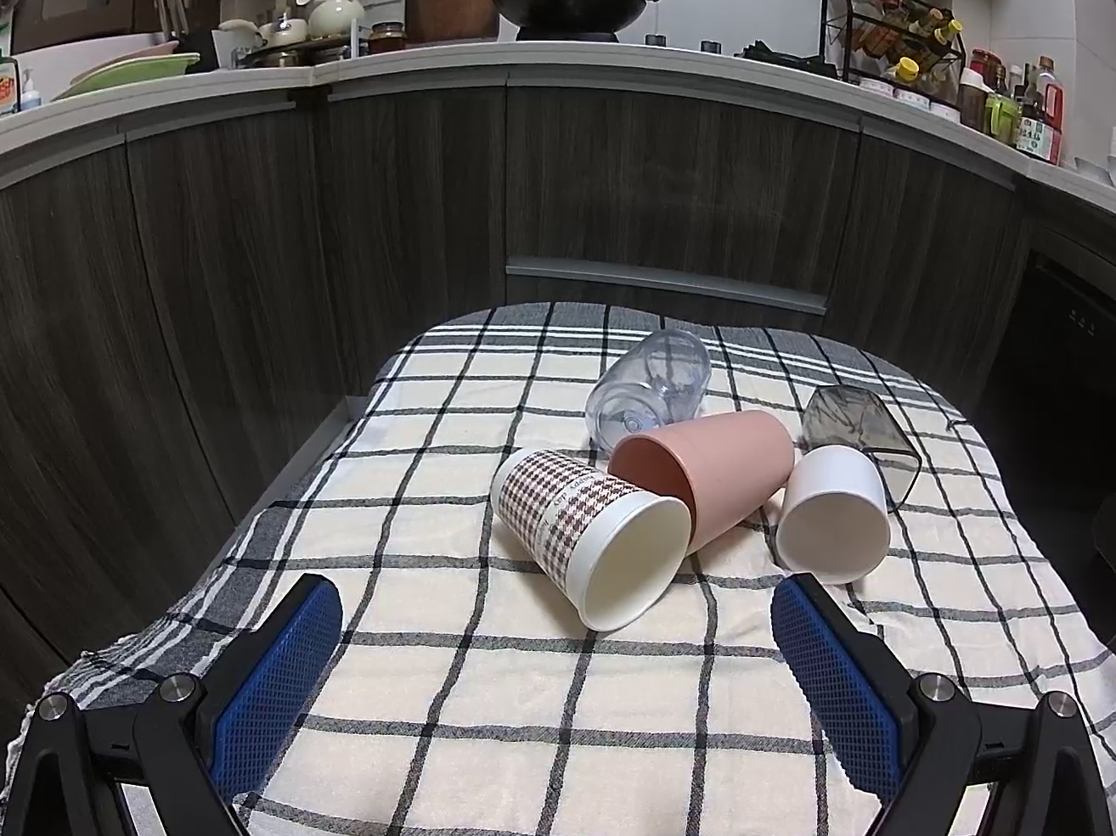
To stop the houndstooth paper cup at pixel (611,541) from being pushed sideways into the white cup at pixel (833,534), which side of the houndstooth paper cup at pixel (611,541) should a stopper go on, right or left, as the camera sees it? right
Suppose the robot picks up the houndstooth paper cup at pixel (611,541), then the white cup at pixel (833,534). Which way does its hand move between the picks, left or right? right
